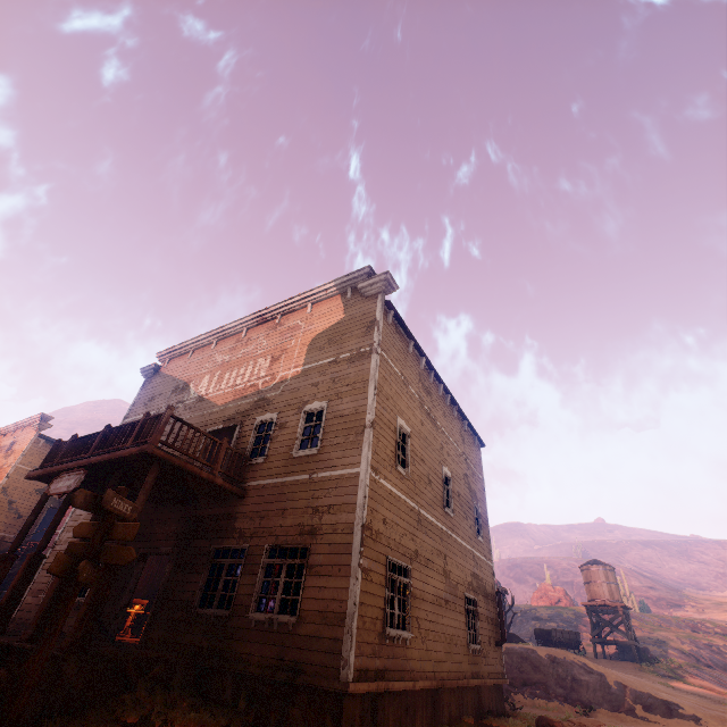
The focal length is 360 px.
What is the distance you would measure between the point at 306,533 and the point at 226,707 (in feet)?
11.4

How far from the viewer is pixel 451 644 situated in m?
10.9

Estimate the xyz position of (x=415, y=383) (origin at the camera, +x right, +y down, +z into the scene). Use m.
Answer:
(1.94, 0.75, 13.63)

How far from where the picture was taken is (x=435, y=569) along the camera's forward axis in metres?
11.1

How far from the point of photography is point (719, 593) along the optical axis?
68.9 m

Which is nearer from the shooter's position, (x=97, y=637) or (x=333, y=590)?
(x=333, y=590)

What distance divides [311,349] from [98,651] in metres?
9.25

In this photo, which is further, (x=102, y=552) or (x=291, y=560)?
(x=291, y=560)

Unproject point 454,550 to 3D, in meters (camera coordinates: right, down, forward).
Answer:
(3.28, 6.70, 13.04)

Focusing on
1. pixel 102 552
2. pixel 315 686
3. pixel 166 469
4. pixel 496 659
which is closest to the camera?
pixel 102 552

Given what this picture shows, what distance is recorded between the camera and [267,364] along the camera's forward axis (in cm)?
1405

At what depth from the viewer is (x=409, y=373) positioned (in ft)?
44.0

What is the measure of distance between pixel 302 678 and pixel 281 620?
1.19 meters

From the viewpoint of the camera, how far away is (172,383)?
56.7 ft

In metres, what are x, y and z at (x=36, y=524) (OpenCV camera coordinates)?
(-22.26, 10.96, 24.78)

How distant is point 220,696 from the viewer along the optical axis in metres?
7.68

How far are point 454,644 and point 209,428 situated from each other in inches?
420

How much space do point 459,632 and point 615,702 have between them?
11599mm

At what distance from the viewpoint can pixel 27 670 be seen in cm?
488

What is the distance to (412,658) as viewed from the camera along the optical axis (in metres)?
8.73

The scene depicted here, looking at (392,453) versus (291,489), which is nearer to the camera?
(291,489)

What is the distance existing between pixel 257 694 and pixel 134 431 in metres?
6.58

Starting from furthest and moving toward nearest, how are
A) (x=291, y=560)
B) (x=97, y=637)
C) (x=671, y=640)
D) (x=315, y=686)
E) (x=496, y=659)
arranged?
(x=671, y=640), (x=496, y=659), (x=97, y=637), (x=291, y=560), (x=315, y=686)
